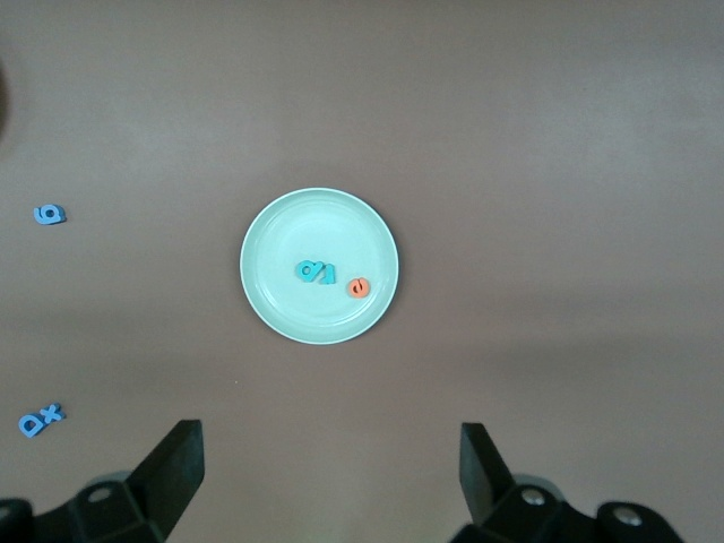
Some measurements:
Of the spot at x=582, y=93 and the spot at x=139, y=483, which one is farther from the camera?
The spot at x=582, y=93
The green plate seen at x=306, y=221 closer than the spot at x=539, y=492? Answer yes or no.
No
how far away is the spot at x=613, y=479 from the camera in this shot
Around 61.9 cm
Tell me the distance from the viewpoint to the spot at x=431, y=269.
Around 57.3 cm
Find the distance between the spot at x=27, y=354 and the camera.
Around 59.9 cm
